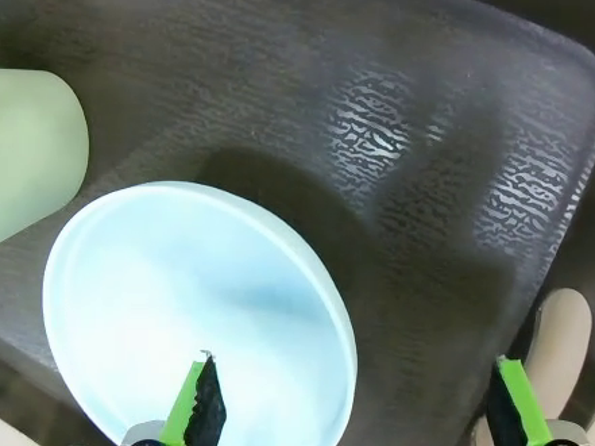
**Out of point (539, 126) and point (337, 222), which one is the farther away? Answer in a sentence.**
The farther one is point (337, 222).

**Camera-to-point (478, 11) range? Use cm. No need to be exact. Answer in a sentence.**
I'd estimate 15 centimetres.

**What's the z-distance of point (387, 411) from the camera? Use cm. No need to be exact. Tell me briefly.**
Roughly 20 centimetres from the viewpoint.

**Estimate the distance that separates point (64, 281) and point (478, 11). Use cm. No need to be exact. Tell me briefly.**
Around 17 centimetres, point to point.

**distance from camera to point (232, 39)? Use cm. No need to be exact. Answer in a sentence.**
Point (232, 39) sits about 17 centimetres away.

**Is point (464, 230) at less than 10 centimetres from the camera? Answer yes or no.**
No.

